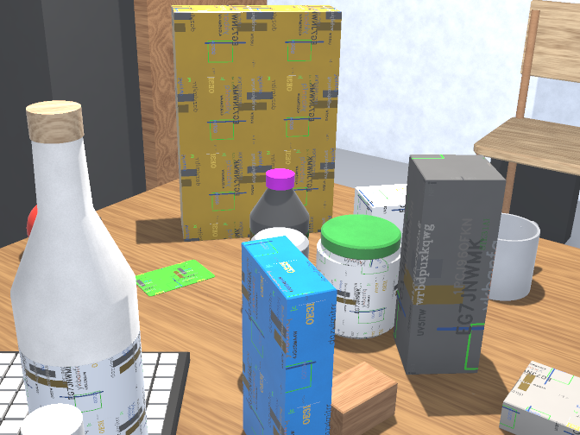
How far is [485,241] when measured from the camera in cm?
62.8

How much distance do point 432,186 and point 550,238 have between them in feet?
7.05

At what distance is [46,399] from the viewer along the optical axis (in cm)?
45.0

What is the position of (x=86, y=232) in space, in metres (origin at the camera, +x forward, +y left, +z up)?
(0.428, 0.121, -0.009)

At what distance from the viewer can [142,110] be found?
1925mm

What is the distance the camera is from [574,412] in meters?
0.59

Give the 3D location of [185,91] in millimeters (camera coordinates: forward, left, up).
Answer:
(863, 125, 151)

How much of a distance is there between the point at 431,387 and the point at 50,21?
152.5 centimetres

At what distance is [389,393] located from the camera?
2.005 ft

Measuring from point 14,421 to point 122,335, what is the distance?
0.21 meters

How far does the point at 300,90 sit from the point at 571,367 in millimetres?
449

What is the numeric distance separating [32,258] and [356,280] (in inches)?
13.98

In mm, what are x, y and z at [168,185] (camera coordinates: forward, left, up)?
(1128, 191, 51)

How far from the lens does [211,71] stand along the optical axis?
0.86m

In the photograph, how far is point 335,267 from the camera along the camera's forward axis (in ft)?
2.32

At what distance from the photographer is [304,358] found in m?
0.49

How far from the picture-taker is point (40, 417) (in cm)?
37.2

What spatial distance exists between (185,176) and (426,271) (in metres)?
0.38
